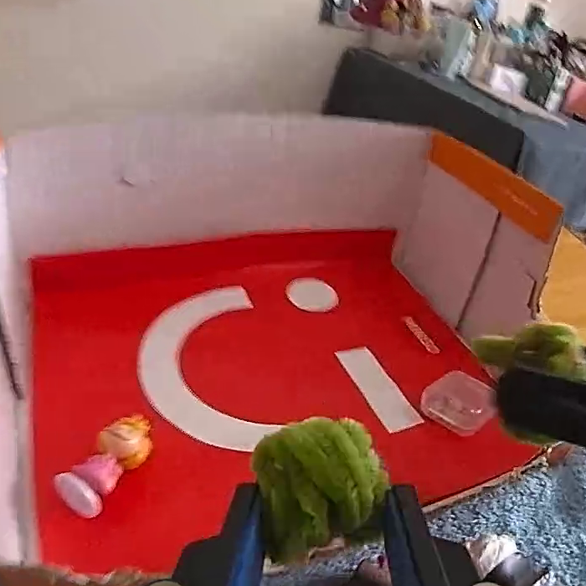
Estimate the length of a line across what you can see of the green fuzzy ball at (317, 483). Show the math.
Real span ~ 3.0 cm
Edge pixels: (301, 421), (334, 542)
Apparent span = sqrt((334 - 301)**2 + (542 - 421)**2) = 125 px
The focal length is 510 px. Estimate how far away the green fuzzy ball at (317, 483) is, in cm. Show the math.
Distance from the camera = focal length * real span / apparent span = 510 * 3.0 / 125 = 12.2 cm
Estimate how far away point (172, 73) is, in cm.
100.2
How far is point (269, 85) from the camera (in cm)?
110.5
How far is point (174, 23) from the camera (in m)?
0.920
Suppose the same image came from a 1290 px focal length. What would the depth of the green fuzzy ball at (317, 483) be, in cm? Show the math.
Distance from the camera = focal length * real span / apparent span = 1290 * 3.0 / 125 = 31.0 cm
